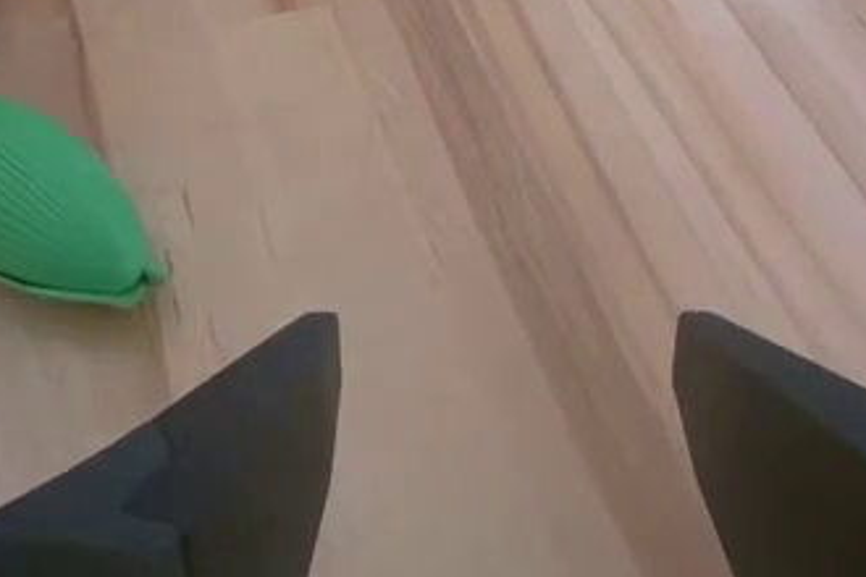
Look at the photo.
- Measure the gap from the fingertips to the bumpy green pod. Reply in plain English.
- From the fingertips, the distance to the bumpy green pod comes to 18.3 centimetres.
